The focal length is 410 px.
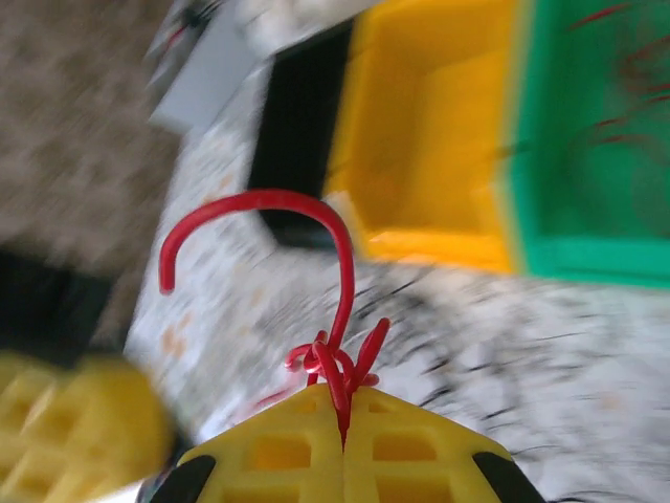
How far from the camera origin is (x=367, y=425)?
2.83 inches

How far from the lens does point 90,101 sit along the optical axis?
25.51 inches

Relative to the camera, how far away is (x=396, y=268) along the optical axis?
33.5cm

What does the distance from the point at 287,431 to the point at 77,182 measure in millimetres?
742

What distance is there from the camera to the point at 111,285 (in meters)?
0.183

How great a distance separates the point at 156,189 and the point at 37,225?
7.66 inches

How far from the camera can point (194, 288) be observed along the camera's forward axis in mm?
568

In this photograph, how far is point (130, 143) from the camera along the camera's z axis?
70.2 cm

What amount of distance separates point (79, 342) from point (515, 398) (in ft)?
0.779

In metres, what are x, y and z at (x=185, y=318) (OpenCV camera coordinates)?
(-0.213, 0.093, 0.570)

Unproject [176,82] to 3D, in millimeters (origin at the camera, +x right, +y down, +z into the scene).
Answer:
(-215, -224, 539)

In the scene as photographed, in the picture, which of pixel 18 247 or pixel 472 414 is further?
pixel 472 414

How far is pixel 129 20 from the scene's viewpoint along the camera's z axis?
2.145 feet

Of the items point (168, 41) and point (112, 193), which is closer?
point (168, 41)

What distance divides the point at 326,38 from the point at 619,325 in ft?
0.946

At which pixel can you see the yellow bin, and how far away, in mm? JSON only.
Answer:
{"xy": [429, 136], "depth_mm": 331}

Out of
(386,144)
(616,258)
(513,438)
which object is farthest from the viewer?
(386,144)

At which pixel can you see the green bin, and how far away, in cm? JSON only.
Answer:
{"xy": [597, 136], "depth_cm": 24.3}

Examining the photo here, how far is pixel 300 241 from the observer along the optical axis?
0.370 meters

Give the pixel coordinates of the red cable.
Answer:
(262, 201)
